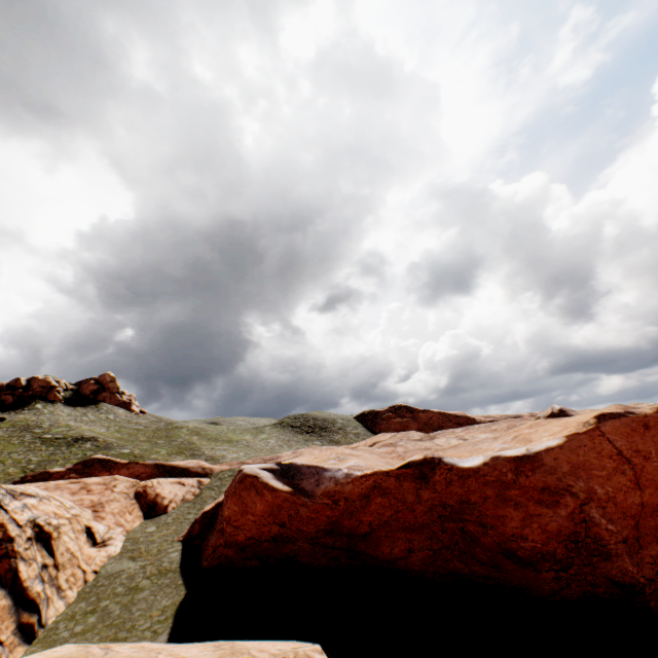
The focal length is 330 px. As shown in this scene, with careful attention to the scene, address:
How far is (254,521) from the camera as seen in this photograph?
1881 centimetres

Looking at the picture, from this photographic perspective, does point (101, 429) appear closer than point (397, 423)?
Yes

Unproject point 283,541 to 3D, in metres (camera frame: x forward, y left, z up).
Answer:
(18.81, 2.62, -12.14)

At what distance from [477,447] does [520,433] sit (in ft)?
9.55

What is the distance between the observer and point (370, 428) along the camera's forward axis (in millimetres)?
64688

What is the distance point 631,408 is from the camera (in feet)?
56.7

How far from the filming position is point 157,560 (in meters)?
19.8

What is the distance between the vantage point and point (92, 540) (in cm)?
2130

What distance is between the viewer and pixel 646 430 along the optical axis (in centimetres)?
1606

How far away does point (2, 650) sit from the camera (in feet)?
41.8

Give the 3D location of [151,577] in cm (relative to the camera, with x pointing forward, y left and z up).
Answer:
(1822, 982, -1375)

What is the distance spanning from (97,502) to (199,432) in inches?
1329

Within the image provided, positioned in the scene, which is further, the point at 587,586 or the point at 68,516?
the point at 68,516

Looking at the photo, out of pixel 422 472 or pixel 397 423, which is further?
pixel 397 423

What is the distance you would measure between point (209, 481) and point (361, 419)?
1536 inches

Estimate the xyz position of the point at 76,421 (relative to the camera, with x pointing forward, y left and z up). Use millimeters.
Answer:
(54750, 42004, -15313)

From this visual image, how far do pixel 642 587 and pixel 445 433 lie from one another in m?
31.5

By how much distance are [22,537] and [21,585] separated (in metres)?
2.20

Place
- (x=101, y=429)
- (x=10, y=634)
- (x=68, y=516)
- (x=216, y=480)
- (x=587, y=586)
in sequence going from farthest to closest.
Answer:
1. (x=101, y=429)
2. (x=216, y=480)
3. (x=68, y=516)
4. (x=587, y=586)
5. (x=10, y=634)

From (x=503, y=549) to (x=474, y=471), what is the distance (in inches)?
162

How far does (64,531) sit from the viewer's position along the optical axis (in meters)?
18.2

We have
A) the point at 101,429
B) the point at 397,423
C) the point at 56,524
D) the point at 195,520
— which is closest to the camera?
the point at 56,524

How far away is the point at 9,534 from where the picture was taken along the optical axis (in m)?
15.5
